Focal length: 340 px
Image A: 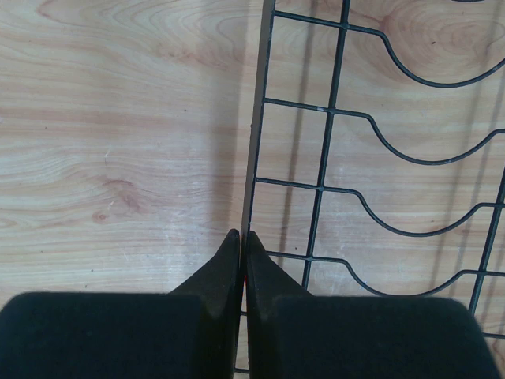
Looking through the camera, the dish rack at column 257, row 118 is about 0.175 metres away.
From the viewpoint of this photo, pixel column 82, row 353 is 0.031 metres away.
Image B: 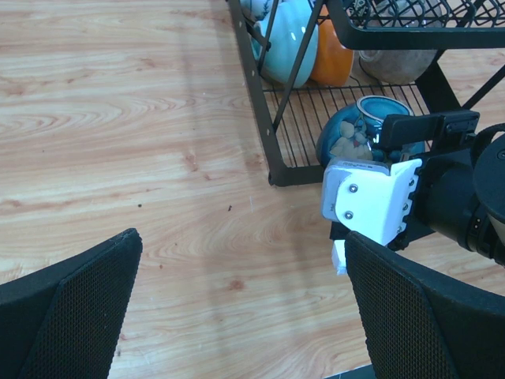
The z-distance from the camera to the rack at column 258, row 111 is 0.468 metres.
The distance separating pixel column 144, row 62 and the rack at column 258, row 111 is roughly 0.194 metres.
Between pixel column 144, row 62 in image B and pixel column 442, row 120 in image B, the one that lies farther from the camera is pixel column 144, row 62 in image B.
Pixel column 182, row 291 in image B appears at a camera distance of 0.374 metres.
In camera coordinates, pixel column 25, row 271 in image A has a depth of 0.190 metres.
